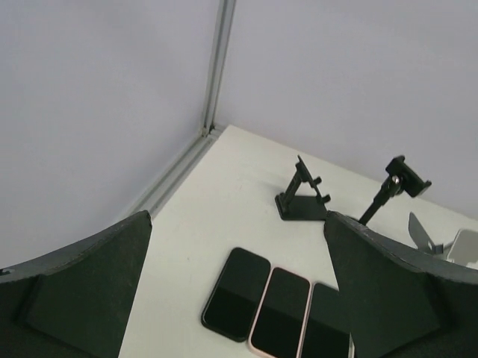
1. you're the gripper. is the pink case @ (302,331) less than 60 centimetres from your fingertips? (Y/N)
Y
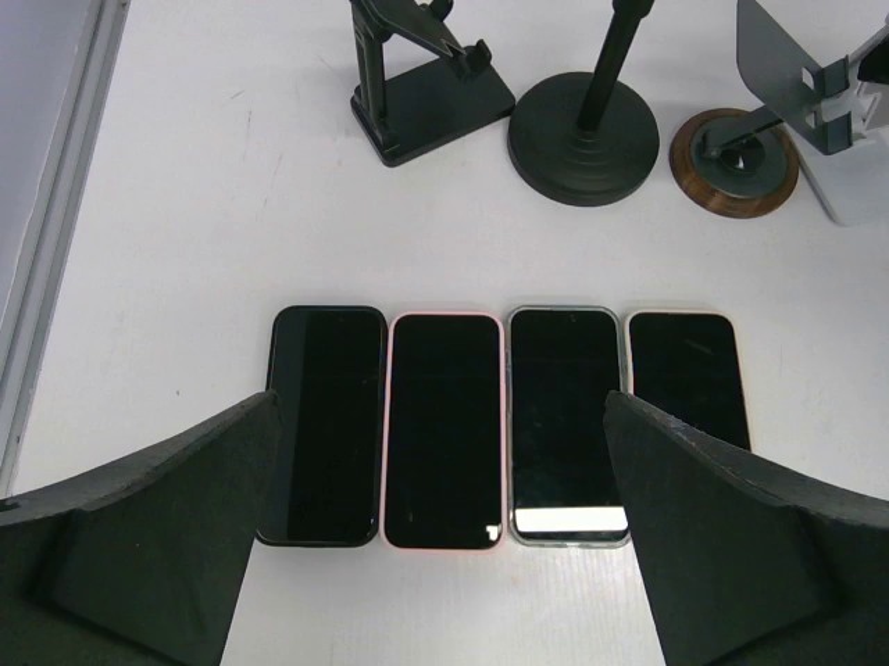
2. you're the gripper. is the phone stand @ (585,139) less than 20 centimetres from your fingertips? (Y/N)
N
